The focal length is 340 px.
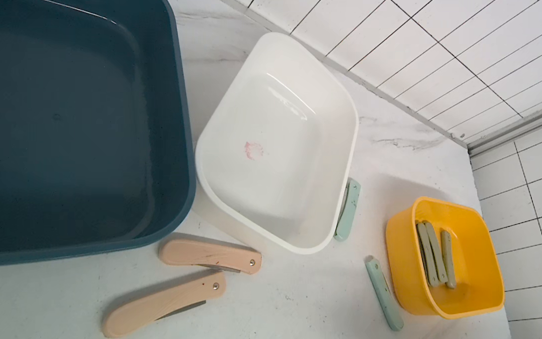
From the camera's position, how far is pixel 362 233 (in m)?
0.473

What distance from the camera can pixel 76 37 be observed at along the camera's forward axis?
34.9 centimetres

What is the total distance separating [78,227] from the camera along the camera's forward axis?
11.68 inches

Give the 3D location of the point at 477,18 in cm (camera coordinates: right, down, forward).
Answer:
(34.7, -23.8, 51.1)

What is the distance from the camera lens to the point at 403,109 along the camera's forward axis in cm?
70.8

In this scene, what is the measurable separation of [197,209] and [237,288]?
84 mm

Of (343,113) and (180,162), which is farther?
(343,113)

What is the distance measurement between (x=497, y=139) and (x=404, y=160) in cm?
38.8

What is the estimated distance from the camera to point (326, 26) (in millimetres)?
549

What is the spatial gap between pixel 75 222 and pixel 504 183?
0.872 metres

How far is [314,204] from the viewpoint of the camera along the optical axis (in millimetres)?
413

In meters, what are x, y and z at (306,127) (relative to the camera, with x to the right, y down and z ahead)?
(0.056, -0.057, 0.483)

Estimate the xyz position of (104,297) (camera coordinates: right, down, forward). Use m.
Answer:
(-0.126, 0.094, 0.292)

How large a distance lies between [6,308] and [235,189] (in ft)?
0.647

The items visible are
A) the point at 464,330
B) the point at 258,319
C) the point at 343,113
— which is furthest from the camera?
the point at 464,330

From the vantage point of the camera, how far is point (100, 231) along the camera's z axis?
0.304 metres

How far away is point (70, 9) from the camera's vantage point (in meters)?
0.352

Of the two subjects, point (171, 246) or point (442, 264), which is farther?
point (442, 264)

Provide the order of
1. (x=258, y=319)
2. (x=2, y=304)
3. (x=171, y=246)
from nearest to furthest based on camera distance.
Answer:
(x=2, y=304) < (x=171, y=246) < (x=258, y=319)

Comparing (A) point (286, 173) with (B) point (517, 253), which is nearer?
(A) point (286, 173)

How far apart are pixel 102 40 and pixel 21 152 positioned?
126mm

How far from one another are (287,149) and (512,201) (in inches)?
25.36

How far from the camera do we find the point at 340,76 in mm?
580
